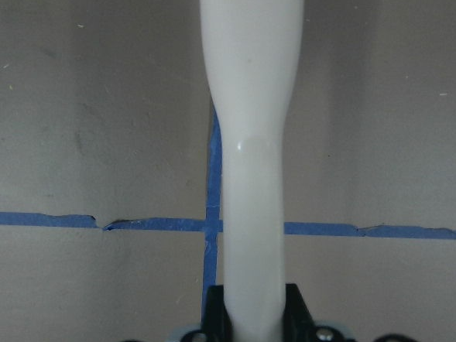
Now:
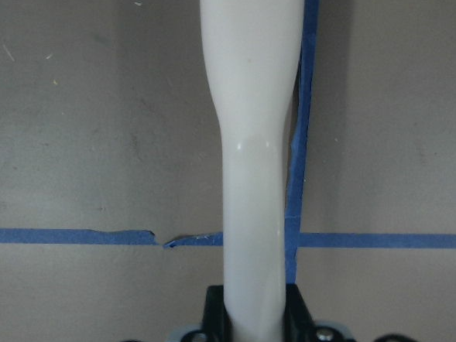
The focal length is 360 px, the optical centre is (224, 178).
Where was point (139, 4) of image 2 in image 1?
[82, 26]
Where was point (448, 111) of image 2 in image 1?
[337, 121]
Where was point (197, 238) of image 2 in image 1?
[132, 223]
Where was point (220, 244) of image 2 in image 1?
[151, 228]
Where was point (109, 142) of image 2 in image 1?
[56, 139]
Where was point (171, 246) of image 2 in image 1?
[109, 229]
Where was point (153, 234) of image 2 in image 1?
[94, 219]
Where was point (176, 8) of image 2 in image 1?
[112, 31]
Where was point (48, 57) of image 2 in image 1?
[5, 67]
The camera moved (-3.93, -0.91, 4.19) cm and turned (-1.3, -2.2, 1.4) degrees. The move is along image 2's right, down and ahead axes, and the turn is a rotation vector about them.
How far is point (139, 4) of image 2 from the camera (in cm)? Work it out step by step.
Same point in image 1: (82, 26)
Lens distortion: small
Corrected for the turn = (82, 26) rotated by (1.3, 2.2, -1.4) degrees = (93, 22)
Parallax in x = 93 - 139 = -46 px
Pixels from centre = 93 - 224 = -131 px
Depth = (focal length * move right - pixels from centre * move ahead) / parallax = (360 * (-3.93) - (-131) * 4.19) / (-46) = (-1414.8 - (-548.89)) / (-46) = -865.91 / (-46) = 18.8 cm
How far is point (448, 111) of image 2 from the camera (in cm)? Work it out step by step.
Same point in image 1: (337, 121)
Lens distortion: small
Corrected for the turn = (337, 121) rotated by (1.3, 2.2, -1.4) degrees = (351, 109)
Parallax in x = 351 - 448 = -97 px
Pixels from centre = 351 - 224 = 127 px
Depth = (focal length * move right - pixels from centre * move ahead) / parallax = (360 * (-3.93) - 127 * 4.19) / (-97) = (-1414.8 - 532.13) / (-97) = -1946.93 / (-97) = 20.1 cm
